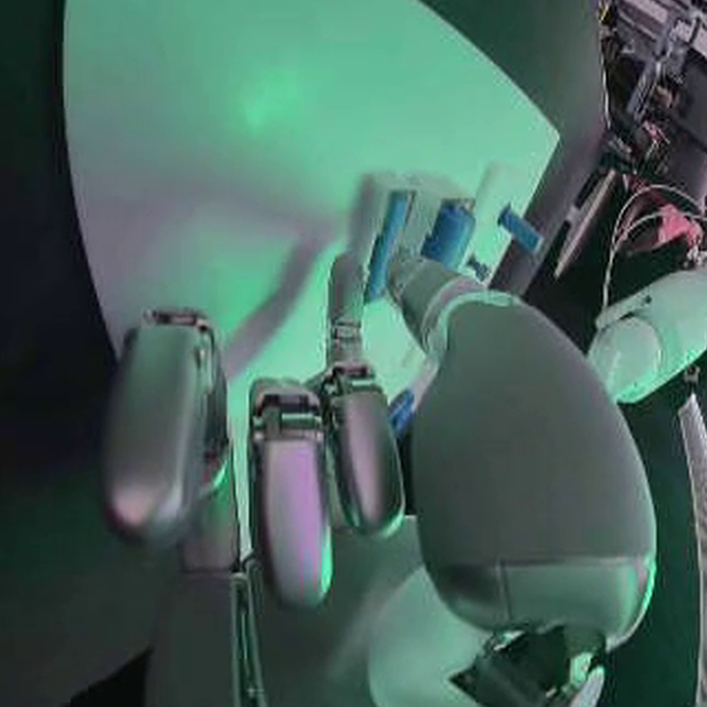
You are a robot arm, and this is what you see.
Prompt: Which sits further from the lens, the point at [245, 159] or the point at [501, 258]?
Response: The point at [501, 258].

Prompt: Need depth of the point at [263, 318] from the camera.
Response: 13.2 cm.

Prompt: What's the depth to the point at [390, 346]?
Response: 24.8 cm.

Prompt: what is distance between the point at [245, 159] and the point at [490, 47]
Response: 13.7 cm.

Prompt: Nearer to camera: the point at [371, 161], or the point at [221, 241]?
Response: The point at [221, 241].

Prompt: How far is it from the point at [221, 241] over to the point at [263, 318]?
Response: 4.0 cm.

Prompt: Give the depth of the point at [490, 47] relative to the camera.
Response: 11.4 cm.

